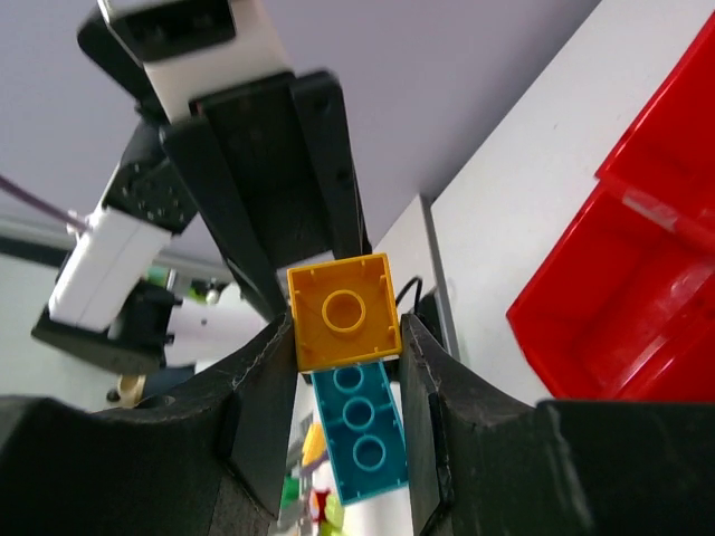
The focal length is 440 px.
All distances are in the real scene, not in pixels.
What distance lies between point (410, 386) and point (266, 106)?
14.0 centimetres

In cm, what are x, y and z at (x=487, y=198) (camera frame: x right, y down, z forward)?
(16.2, -9.0, 58.5)

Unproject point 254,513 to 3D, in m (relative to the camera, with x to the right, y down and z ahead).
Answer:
(-0.022, 0.049, 0.086)

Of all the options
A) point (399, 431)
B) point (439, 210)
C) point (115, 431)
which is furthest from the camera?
point (439, 210)

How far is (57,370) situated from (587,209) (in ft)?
8.868

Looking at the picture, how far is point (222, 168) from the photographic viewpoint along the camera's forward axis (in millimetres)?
183

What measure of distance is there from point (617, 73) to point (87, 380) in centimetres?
268.3

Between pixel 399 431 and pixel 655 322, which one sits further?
pixel 655 322

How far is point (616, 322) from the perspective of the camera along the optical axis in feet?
1.217

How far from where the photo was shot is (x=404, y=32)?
0.544m

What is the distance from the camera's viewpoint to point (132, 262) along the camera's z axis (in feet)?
1.210

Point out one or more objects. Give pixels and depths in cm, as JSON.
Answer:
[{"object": "tray wall", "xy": [637, 279], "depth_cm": 36.3}, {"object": "yellow brick", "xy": [343, 310], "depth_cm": 13.8}, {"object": "blue brick", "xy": [360, 430], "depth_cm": 17.2}]

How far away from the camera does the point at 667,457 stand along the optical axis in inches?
1.22

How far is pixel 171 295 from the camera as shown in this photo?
1.610 feet

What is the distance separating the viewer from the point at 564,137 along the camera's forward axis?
1.575 feet

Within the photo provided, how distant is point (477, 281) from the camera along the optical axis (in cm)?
56.0

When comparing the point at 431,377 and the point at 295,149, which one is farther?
the point at 295,149

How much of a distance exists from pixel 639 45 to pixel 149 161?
0.447 meters
